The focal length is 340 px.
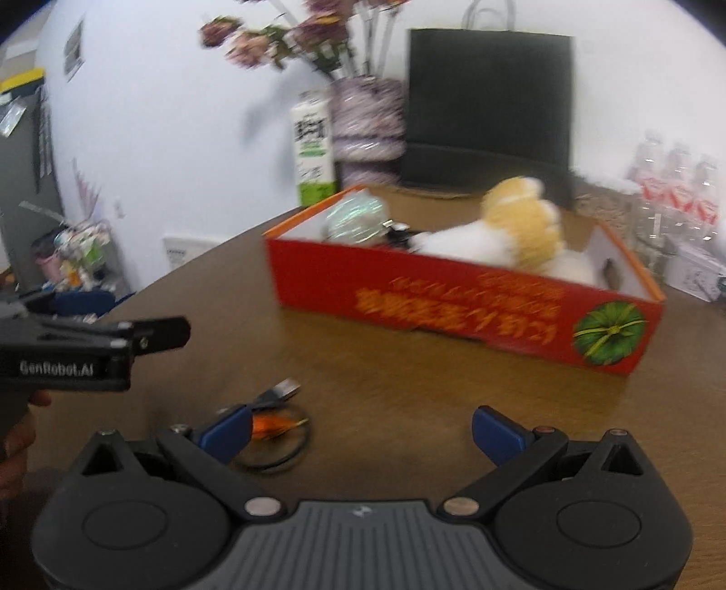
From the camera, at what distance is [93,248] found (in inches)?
45.58

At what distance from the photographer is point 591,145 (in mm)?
415

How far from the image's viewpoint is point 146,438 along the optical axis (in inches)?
7.47

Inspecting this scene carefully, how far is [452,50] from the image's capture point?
361 millimetres

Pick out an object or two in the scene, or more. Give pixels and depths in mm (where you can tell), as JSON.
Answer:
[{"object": "orange tie", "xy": [275, 425]}, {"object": "red cardboard box", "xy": [458, 309], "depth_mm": 244}, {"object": "shiny greenish ball", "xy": [356, 217], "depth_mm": 315}]

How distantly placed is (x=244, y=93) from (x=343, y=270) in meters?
0.719

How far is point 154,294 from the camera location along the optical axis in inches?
14.36

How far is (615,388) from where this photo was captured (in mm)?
207

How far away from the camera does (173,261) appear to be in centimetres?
115.2

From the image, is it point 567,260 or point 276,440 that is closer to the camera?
point 276,440

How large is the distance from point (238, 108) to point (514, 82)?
0.668m

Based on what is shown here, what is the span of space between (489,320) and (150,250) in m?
1.445

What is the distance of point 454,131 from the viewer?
1.417 feet

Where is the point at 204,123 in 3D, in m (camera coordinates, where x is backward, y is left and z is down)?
(-0.751, 0.453, -0.580)

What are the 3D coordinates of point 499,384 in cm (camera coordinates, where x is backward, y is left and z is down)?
(-22.3, -9.6, 4.0)

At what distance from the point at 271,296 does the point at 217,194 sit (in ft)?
2.384

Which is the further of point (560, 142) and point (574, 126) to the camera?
point (574, 126)

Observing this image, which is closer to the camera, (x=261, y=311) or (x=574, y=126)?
(x=261, y=311)
